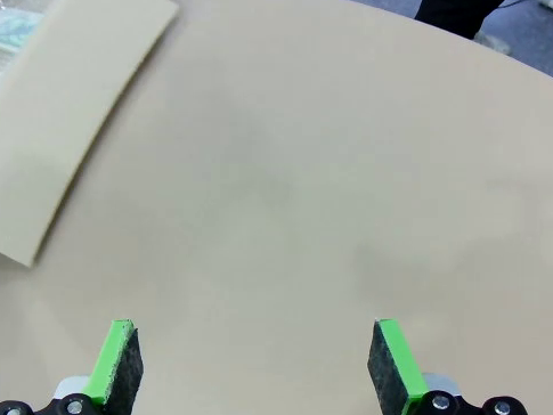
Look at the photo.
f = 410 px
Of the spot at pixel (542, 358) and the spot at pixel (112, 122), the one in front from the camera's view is the spot at pixel (542, 358).
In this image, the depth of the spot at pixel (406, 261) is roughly 33 centimeters.
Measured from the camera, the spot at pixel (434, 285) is 32 centimeters away.
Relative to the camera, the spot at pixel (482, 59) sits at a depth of 37 centimeters.
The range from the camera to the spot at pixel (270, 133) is 38 centimeters.
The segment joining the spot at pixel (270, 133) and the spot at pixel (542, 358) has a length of 32 centimeters.
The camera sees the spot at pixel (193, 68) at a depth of 41 centimeters.
